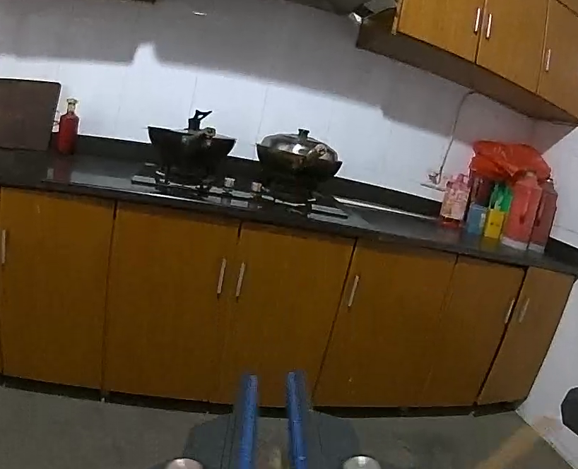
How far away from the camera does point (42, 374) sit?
1281 millimetres

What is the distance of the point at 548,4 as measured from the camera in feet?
5.164

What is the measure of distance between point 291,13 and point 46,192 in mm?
1242

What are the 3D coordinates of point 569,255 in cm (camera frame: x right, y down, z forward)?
(134.0, 6.9, 177.6)

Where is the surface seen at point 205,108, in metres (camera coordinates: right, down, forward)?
(-0.339, -0.528, 1.740)

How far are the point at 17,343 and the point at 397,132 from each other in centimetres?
179.6

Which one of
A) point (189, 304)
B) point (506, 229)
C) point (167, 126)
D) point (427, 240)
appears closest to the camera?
point (189, 304)

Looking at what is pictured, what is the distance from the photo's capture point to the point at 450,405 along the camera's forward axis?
1.730 metres

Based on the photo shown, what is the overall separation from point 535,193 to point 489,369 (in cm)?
81.6

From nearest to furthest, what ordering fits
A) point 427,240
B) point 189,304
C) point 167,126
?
1. point 189,304
2. point 427,240
3. point 167,126

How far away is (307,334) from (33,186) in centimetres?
100.9

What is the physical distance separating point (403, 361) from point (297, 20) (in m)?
1.475

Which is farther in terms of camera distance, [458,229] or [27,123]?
[458,229]

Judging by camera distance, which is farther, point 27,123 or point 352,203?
point 352,203

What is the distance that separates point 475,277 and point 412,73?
99.3 cm

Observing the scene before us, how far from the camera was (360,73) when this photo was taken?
6.083 feet

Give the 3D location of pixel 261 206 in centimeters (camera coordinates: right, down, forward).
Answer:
(-8.4, -8.8, 136.0)

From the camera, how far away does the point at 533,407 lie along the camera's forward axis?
179.3 centimetres

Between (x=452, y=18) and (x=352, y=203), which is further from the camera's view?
(x=352, y=203)

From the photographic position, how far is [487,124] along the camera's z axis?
6.743 ft

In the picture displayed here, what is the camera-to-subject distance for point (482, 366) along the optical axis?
170.4 centimetres

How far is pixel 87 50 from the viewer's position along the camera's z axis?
1.565m

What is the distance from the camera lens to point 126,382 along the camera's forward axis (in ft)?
4.457
